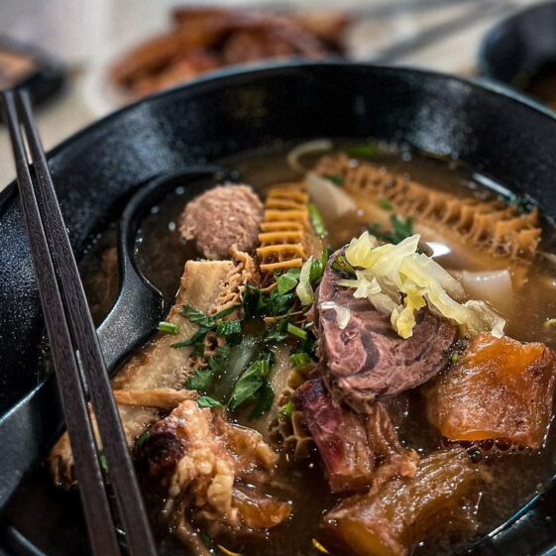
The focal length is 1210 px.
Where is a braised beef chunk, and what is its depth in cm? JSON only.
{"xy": [374, 345], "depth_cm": 35.0}
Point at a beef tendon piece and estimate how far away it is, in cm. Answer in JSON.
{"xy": [210, 478], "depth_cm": 33.6}
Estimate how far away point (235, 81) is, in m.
0.446
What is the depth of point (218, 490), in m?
0.335
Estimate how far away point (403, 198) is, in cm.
44.3
